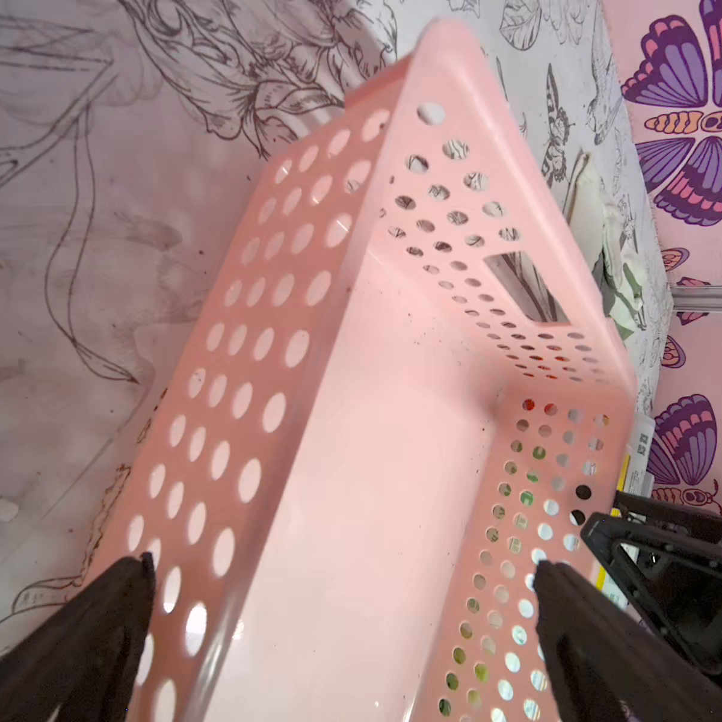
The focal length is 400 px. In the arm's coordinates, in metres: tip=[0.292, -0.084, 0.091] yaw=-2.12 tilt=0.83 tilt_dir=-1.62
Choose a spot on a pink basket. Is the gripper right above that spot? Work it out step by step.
Pink basket: at (410, 191)
Where the gripper would land: (203, 483)
Error right in the image ≈ 0.057 m
Error up in the image ≈ 0.100 m
Image right, in the arm's axes = (cos(yaw), sin(yaw)) = (cos(-2.12), sin(-2.12)) = (-0.522, -0.853)
Image up, in the arm's axes = (-sin(yaw), cos(yaw)) = (0.853, -0.522)
Move = error right × image right + error up × image up = 0.057 × (-0.522, -0.853) + 0.100 × (0.853, -0.522) = (0.056, -0.101) m
New position = tip + move = (0.292, -0.084) + (0.056, -0.101) = (0.348, -0.185) m
Distance to move = √(0.056² + (-0.101)²) = 0.115 m
Lined up (within 0.02 m)? 0.115 ≥ 0.02, so no
